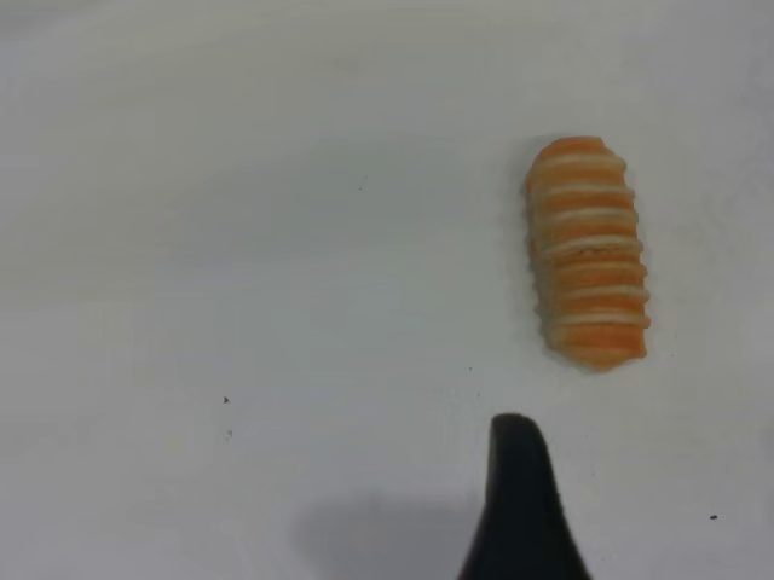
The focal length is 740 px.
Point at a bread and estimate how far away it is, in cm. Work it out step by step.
Location: (585, 251)
Endpoints: (567, 137), (606, 370)
Span in the image = sqrt((606 - 567)^2 + (370 - 137)^2) = 236 px
True span ≈ 14.9 cm
Depth = focal length * true span / span in the image = 740 * 14.9 / 236 = 46.7 cm
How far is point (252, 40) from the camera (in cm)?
53.5
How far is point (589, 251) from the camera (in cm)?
43.9
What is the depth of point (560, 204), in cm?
45.3
